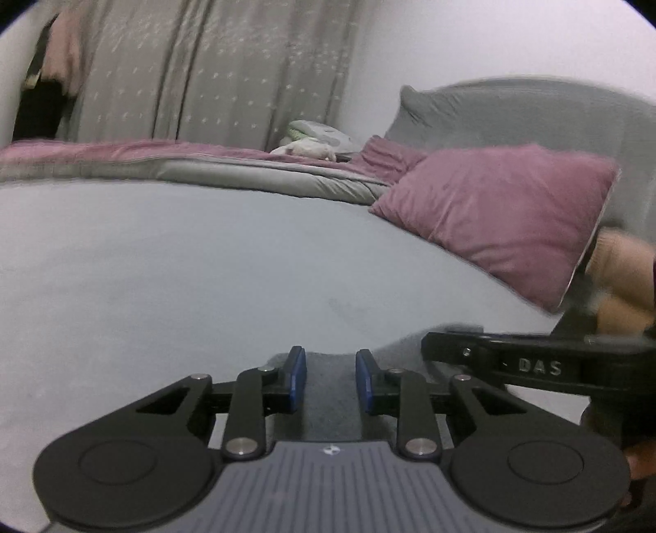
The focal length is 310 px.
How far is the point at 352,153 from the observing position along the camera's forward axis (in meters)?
1.648

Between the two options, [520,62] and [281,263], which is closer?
[281,263]

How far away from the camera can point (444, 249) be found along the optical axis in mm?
669

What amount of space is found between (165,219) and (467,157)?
28.69 inches

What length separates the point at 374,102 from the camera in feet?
5.855

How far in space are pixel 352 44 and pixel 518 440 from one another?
274.4 centimetres

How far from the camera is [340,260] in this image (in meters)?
0.467

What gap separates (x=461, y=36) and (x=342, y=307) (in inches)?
63.38

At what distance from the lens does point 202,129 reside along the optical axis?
73.11 inches

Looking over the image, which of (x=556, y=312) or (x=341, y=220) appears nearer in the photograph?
(x=556, y=312)

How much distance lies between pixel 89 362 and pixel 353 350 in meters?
0.218

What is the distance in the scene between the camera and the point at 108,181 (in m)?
0.673

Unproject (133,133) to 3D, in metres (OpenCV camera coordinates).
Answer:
(-1.384, -1.069, 1.638)

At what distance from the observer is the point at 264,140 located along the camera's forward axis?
2.060 meters

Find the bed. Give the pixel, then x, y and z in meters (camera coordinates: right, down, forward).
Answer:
[205,267], at (-0.149, -0.021, 0.348)

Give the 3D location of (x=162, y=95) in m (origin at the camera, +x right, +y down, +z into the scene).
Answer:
(-1.169, -1.327, 1.602)

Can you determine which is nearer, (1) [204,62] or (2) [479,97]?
(2) [479,97]

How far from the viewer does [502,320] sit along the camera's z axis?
39.5 cm
